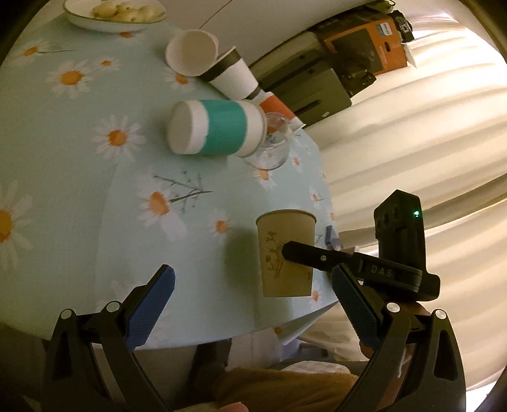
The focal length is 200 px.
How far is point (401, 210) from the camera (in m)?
0.159
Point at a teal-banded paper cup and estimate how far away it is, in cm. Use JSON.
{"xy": [226, 127], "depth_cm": 17.5}
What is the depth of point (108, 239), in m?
0.116
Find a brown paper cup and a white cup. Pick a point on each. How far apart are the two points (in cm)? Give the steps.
Brown paper cup: pixel (284, 278), depth ≈ 17.6 cm
White cup: pixel (192, 50), depth ≈ 19.3 cm
Gap across the image ≈ 30.7 cm
Depth gap = 19.3 - 17.6 = 1.7 cm
Total distance = √(gap across the image² + depth gap²) = √(30.7² + 1.7²) = 30.7 cm
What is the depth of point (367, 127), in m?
0.960
